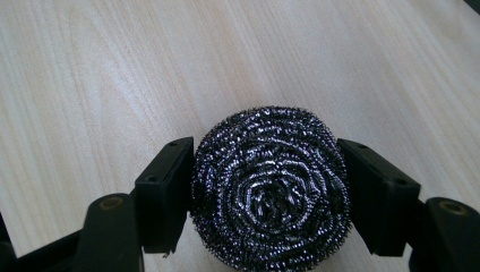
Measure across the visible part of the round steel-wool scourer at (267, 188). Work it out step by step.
Real span: about 4.6 cm
Edges: (193, 188), (348, 188)
Span in pixels = 348 - 193 = 155 px
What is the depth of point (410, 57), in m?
0.12
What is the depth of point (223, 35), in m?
0.12
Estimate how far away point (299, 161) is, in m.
0.07
